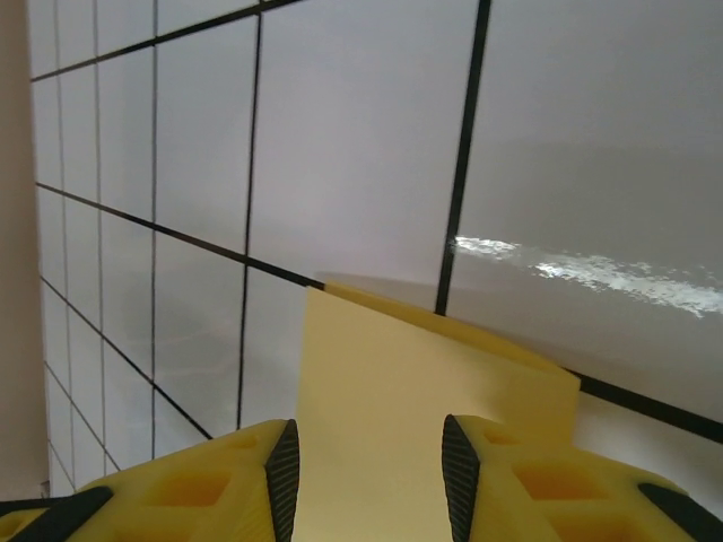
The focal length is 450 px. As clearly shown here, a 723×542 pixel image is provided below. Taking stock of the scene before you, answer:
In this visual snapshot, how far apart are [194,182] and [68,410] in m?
0.364

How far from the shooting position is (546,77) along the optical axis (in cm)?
10.0

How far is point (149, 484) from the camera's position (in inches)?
2.57

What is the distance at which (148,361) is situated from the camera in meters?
0.283

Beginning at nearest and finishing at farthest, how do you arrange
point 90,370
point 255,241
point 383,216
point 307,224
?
point 383,216 → point 307,224 → point 255,241 → point 90,370

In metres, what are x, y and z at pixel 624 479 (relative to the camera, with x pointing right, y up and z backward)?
(0.038, -0.029, -0.063)

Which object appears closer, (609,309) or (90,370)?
(609,309)

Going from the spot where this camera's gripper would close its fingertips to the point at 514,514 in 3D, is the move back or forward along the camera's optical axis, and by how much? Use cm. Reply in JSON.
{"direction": "back", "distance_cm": 3.7}

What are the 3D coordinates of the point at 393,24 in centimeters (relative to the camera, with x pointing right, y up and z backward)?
(0.9, 7.3, -12.9)

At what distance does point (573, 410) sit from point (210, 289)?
171mm

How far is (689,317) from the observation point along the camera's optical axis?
0.281 ft

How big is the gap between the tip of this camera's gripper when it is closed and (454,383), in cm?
3.7

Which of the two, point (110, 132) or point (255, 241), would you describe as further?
point (110, 132)

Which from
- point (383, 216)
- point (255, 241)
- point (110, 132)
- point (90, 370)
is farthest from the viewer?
point (90, 370)

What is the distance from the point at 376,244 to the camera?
141 mm

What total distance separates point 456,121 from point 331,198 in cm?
5.2

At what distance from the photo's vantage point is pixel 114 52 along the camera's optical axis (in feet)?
0.928

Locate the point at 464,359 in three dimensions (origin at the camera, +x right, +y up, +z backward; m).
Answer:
(0.028, -0.022, -0.118)

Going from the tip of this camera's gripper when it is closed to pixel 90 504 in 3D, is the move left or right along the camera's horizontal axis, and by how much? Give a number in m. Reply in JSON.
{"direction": "left", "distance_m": 0.039}

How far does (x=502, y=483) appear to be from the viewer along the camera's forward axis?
6.3 cm

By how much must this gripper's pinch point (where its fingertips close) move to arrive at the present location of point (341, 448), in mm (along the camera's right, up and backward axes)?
(-9, -27, -64)

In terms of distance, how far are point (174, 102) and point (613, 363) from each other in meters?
0.230

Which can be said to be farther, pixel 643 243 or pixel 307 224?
pixel 307 224

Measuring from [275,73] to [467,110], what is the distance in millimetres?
88

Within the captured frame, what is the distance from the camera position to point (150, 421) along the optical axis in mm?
291

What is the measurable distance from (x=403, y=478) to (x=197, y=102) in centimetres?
18.8

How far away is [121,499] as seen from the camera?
0.200 feet
